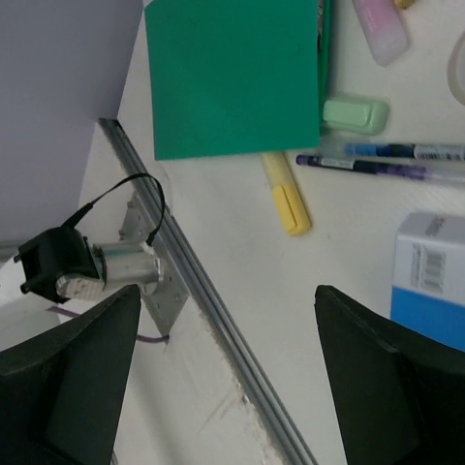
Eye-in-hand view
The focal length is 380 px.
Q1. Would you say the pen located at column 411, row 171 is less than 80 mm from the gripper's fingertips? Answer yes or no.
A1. no

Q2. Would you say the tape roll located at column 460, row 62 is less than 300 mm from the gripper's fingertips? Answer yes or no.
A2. yes

